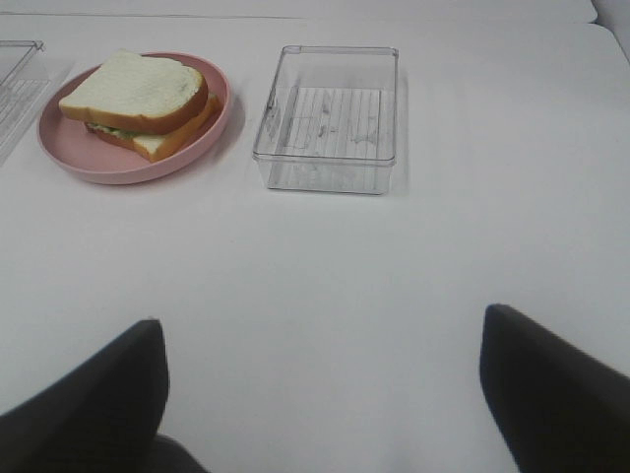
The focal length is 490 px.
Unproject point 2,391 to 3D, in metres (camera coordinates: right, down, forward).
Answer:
(-0.232, 0.128, 0.368)

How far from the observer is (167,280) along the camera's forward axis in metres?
0.42

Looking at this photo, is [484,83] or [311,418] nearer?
[311,418]

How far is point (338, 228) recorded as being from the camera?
45.2cm

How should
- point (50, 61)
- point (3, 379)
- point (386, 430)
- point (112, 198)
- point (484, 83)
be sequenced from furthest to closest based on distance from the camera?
point (50, 61), point (484, 83), point (112, 198), point (3, 379), point (386, 430)

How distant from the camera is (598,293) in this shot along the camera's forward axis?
39.7 centimetres

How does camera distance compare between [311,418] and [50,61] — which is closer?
[311,418]

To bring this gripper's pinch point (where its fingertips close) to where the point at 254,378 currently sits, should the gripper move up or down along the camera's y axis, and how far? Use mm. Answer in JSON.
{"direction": "down", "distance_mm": 87}

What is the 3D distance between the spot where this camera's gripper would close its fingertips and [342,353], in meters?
0.26

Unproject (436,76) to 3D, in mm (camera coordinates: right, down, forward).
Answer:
(146, -171, 595)

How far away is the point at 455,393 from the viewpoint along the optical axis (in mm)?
350

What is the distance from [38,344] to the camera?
1.284ft

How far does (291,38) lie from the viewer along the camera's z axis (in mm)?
663

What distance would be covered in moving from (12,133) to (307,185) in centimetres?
35.2

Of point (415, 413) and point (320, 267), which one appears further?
point (320, 267)

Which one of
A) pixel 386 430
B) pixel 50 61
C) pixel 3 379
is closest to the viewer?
pixel 386 430

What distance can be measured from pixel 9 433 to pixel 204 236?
0.39 metres

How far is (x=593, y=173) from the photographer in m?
0.48

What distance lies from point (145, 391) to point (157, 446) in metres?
0.27

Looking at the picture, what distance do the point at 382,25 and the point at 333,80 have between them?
149 mm

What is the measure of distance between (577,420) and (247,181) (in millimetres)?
436

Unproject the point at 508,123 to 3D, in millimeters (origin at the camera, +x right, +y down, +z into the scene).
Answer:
(208, -102, 533)

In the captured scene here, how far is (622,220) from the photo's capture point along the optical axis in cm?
44.3

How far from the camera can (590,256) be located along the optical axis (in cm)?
42.0

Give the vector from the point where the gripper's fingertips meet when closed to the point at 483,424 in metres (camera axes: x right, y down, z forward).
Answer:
(0.114, 0.108, 0.216)

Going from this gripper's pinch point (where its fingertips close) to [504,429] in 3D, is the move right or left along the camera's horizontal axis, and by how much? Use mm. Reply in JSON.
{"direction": "right", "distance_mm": 41}

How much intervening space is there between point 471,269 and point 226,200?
9.27 inches
